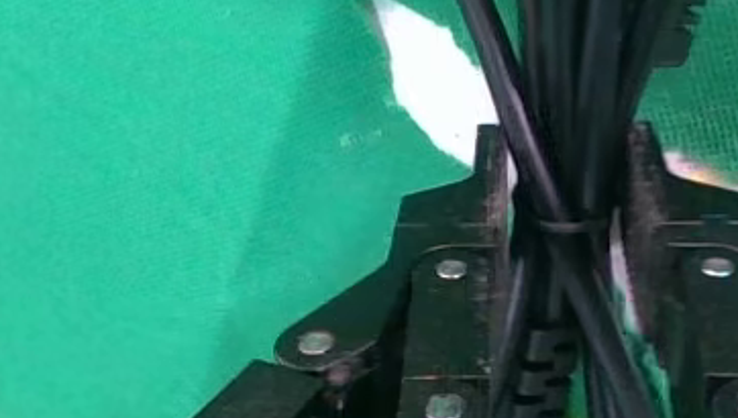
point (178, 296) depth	9.1 inches
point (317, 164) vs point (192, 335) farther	point (192, 335)
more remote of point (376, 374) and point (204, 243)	point (204, 243)
